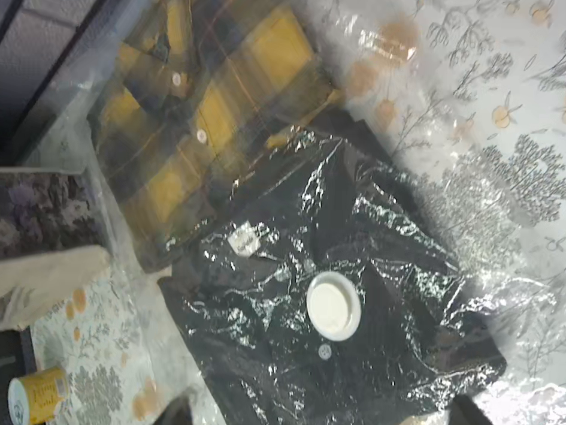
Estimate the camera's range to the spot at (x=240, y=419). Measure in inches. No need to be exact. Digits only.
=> 16
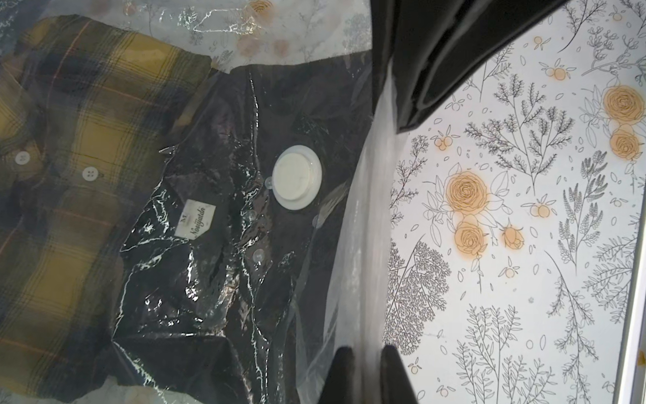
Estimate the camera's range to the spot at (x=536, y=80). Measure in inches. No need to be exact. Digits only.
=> 12
